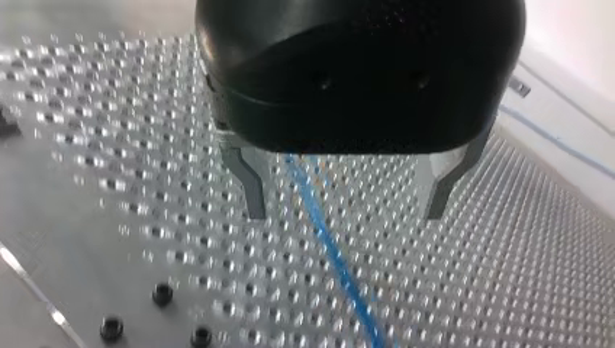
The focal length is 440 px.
How far does pixel 489,253 lie from the point of view of this shot? [cm]
It's about 43.3 cm away.

From pixel 100,32, how far is pixel 489,253? [cm]
Just about 40.1 cm.

From this vantage point, how far off is pixel 451,232? [cm]
About 42.3 cm from the camera.

When you look at this photo, can you tell me which of the two, pixel 586,87 or pixel 190,254, is positioned farther away from the camera that took it?
Pixel 586,87 is the farther one.

Pixel 366,218 or pixel 567,229: which one is nearer the camera?
That would be pixel 366,218.

Pixel 100,32 — depth? [cm]
That's 36.0 cm.

